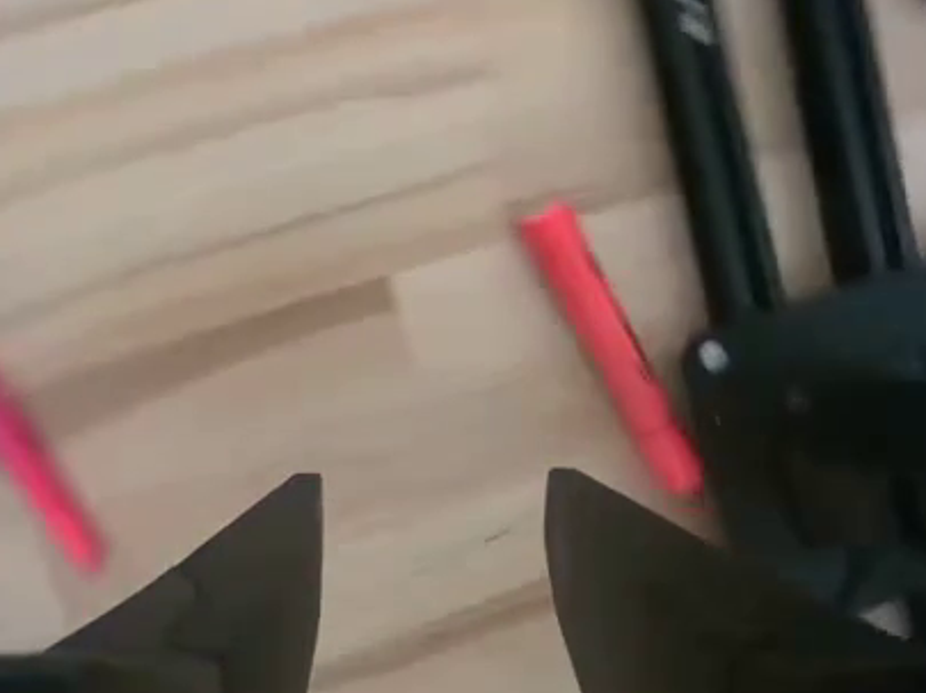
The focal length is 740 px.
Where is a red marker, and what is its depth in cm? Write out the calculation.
Position in the image: (609, 351)
Opposite edges: (540, 210), (682, 494)
Size in the image = sqrt((682 - 540)^2 + (494 - 210)^2) = 318 px
Real size: about 12.1 cm
Depth = focal length * real size / size in the image = 740 * 12.1 / 318 = 28.2 cm
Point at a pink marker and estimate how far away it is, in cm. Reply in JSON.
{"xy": [24, 460], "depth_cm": 26.2}
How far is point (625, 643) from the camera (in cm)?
8.0
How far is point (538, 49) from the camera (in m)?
0.27
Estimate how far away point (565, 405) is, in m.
0.29
